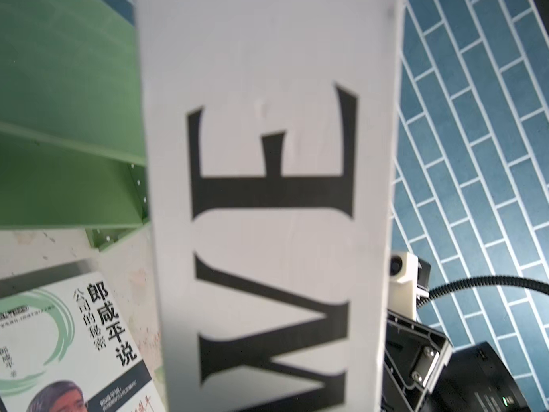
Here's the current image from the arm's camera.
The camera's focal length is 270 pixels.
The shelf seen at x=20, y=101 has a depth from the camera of 17.8 centimetres.
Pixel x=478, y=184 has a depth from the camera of 55.2 centimetres.
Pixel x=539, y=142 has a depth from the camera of 52.2 centimetres.
